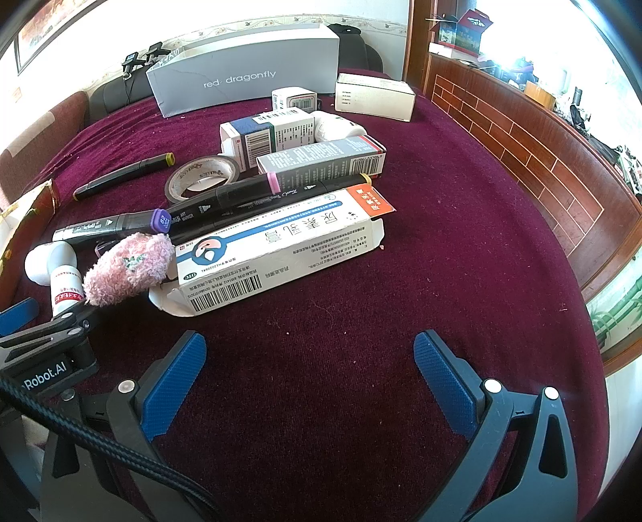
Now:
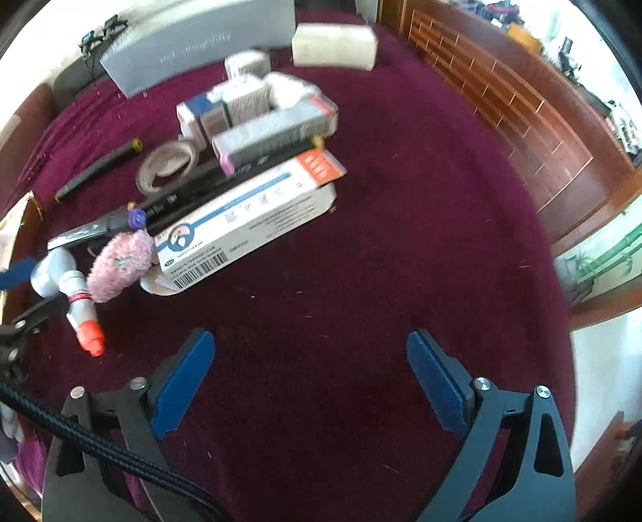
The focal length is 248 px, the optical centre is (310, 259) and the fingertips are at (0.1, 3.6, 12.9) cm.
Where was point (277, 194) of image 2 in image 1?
[328, 220]
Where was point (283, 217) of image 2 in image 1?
[331, 247]
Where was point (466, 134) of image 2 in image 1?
[498, 185]
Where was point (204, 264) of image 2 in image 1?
[232, 286]
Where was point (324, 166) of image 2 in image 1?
[375, 200]
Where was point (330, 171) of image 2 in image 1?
[382, 205]
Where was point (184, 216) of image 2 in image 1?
[216, 230]
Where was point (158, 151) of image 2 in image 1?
[194, 163]
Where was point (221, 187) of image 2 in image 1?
[263, 206]
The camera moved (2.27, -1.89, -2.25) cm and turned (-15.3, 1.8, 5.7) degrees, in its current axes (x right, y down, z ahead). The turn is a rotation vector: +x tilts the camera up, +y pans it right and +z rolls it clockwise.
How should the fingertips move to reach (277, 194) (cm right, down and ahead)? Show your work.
Same point in image 1: (328, 220)
Lens distortion: small
With the camera's turn undone = (328, 220) rotated by (15.3, -1.8, -5.7) degrees = (314, 146)
Shift in y = 146 - 194 = -48 px
Pixels from centre = 146 - 259 = -113 px
Depth = (focal length * move down - pixels from centre * move ahead) / shift = (248 * (-1.89) - (-113) * (-2.25)) / (-48) = (-468.72 - 254.25) / (-48) = -722.97 / (-48) = 15.1 cm
Right of the camera: about -2.1 cm
Down from the camera: about -4.1 cm
Offset = (right, down, depth) - fingertips = (-2.1, -4.1, 15.1) - (0.1, 3.6, 12.9) = (-2.2, -7.7, 2.2) cm
Between the fingers? no
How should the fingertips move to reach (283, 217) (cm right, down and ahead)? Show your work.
Same point in image 1: (331, 247)
Lens distortion: small
With the camera's turn undone = (331, 247) rotated by (15.3, -1.8, -5.7) degrees = (319, 177)
Shift in y = 177 - 217 = -40 px
Pixels from centre = 177 - 259 = -82 px
Depth = (focal length * move down - pixels from centre * move ahead) / shift = (248 * (-1.89) - (-82) * (-2.25)) / (-40) = (-468.72 - 184.5) / (-40) = -653.22 / (-40) = 16.3 cm
Right of the camera = (x - centre x) * depth / focal length = (283 - 310) * 16.3 / 248 = -1.8 cm
Down from the camera = (y - centre y) * depth / focal length = (217 - 259) * 16.3 / 248 = -2.8 cm
Offset = (right, down, depth) - fingertips = (-1.8, -2.8, 16.3) - (0.1, 3.6, 12.9) = (-1.9, -6.4, 3.4) cm
Between the fingers? no
